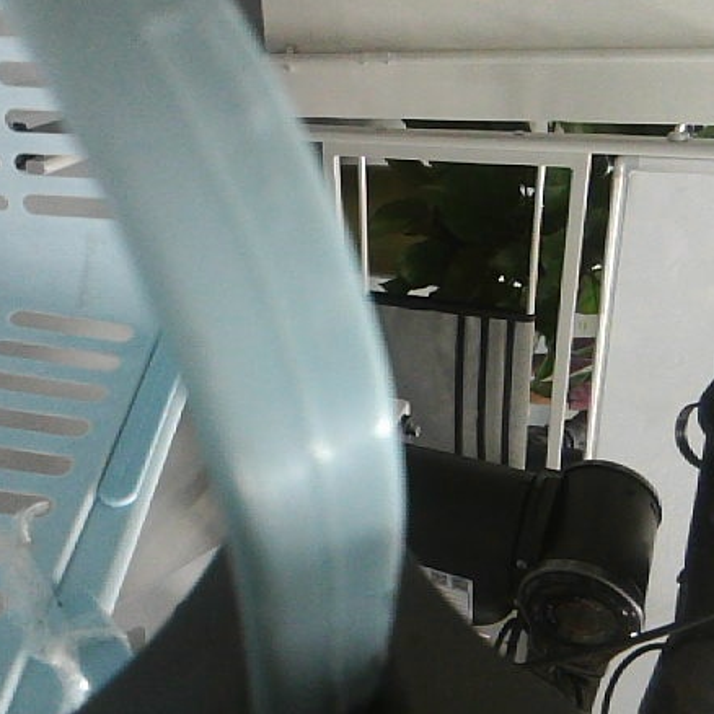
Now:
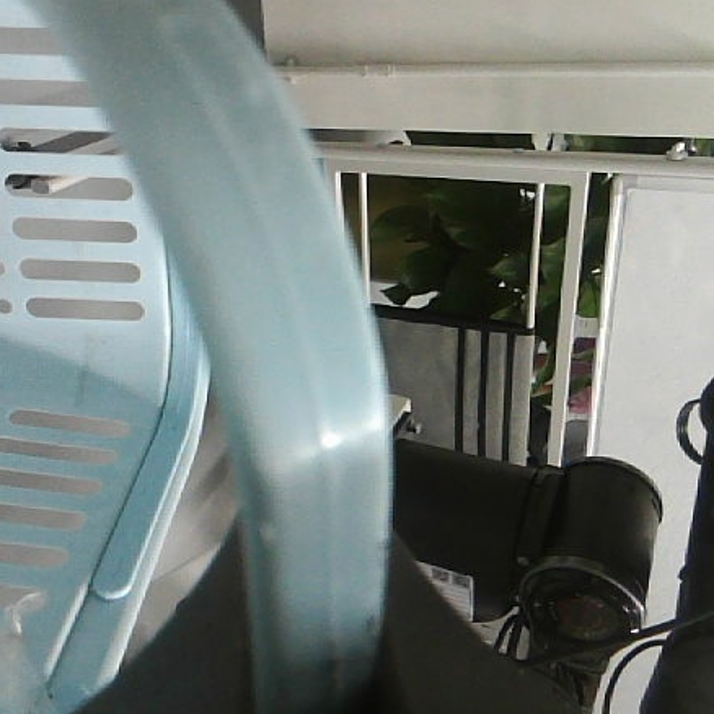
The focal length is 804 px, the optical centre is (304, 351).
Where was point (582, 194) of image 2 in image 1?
[583, 179]
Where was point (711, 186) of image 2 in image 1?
[713, 171]
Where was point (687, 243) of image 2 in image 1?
[688, 230]
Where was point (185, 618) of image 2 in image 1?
on the gripper
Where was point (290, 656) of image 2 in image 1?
on the gripper
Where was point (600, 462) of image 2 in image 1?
moved
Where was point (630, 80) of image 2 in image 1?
[630, 66]
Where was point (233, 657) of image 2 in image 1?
on the gripper
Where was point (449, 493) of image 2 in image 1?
moved
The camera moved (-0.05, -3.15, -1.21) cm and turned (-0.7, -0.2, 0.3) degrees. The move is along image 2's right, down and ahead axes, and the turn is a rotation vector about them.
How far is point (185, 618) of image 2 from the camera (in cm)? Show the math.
Same point in image 1: it moves with the camera, so can't triangulate
Depth ≈ 8.2 cm
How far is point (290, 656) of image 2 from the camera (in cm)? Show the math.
Same point in image 1: it moves with the camera, so can't triangulate
Depth ≈ 7.3 cm
